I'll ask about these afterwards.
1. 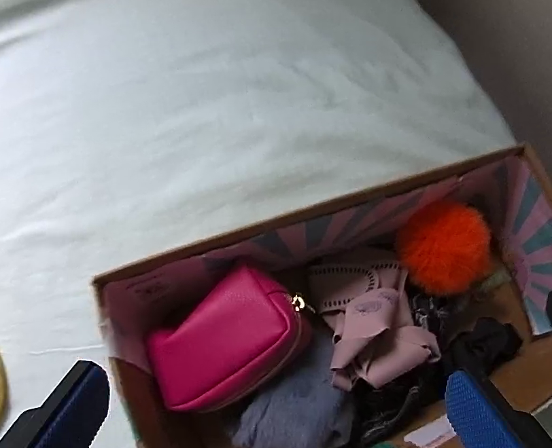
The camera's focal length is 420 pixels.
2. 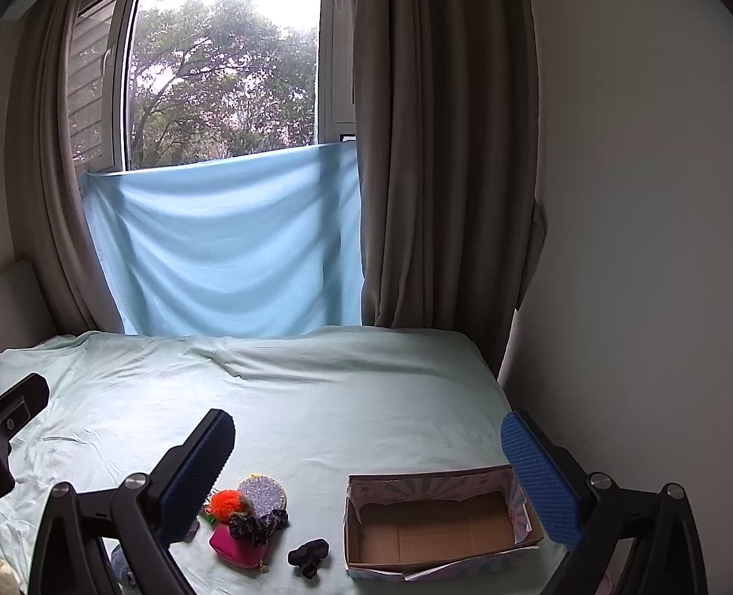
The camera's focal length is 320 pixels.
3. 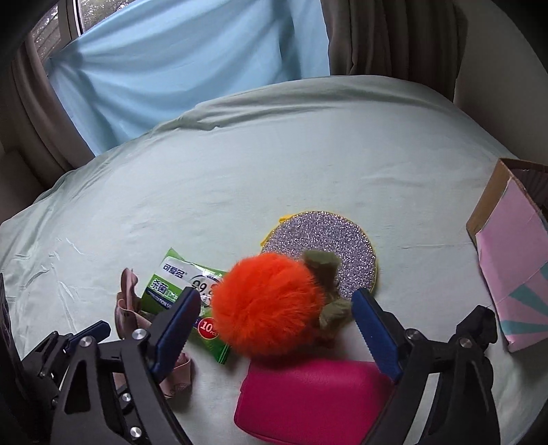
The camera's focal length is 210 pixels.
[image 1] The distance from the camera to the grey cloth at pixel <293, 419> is 20.9 centimetres.
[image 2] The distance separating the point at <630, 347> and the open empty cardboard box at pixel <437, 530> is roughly 48.8 centimetres.
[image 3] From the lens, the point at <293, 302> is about 10.5 centimetres away.
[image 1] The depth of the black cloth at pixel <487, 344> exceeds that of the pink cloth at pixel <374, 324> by 3.9 centimetres.
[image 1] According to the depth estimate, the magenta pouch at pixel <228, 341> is 21.5 centimetres from the camera.
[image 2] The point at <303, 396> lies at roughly 71.9 centimetres from the camera.
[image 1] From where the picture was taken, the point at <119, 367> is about 18.6 centimetres away.
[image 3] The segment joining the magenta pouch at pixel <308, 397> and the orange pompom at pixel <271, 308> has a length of 5.7 centimetres.
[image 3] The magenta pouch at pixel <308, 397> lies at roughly 8.7 centimetres from the camera.
